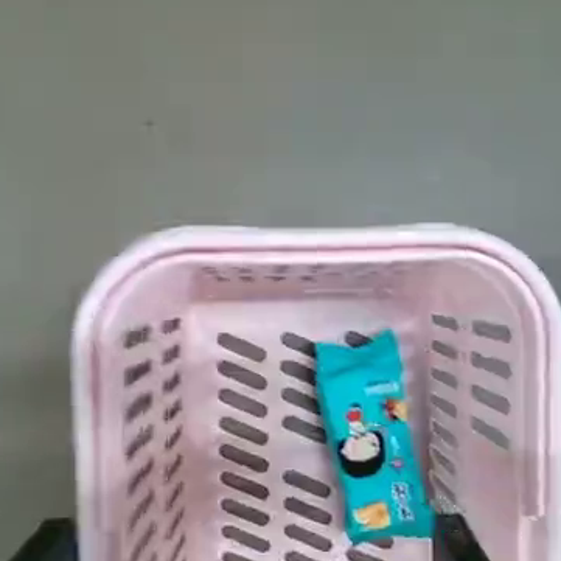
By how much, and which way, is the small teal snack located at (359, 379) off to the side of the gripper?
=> Right: 48 mm.
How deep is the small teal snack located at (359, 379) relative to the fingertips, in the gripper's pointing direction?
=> Around 210 mm.
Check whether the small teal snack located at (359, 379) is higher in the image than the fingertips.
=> Yes.
